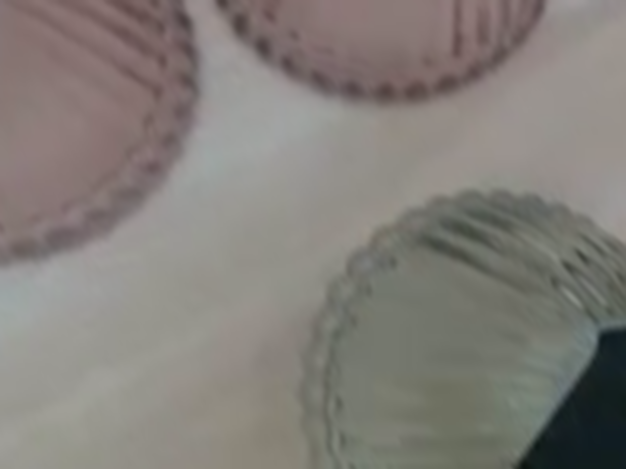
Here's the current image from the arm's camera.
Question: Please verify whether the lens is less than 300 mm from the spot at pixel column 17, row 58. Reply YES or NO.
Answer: YES.

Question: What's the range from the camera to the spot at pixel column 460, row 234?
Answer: 170 mm.

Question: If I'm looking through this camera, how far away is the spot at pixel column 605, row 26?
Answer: 196 mm.

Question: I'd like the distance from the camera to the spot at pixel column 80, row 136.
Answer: 171 mm.

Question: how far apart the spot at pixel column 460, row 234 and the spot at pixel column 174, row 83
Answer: 55 mm.

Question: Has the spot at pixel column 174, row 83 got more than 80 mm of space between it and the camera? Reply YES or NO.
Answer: YES.

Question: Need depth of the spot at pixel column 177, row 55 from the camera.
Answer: 185 mm.

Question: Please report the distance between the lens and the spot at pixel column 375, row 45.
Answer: 180 mm.

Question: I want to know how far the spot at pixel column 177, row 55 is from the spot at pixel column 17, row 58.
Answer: 36 mm.

